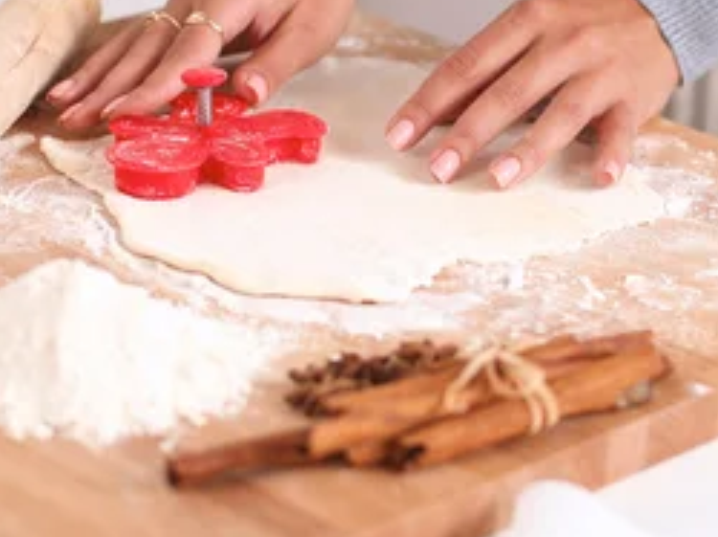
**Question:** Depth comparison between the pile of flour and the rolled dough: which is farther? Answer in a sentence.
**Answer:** Ranking the pile of flour and the rolled dough by depth, the farther comes out as the rolled dough.

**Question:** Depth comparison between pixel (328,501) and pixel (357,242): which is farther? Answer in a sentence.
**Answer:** Ranking pixel (328,501) and pixel (357,242) by depth, the farther comes out as pixel (357,242).

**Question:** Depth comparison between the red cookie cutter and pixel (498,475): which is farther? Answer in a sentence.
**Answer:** Ranking the red cookie cutter and pixel (498,475) by depth, the farther comes out as the red cookie cutter.

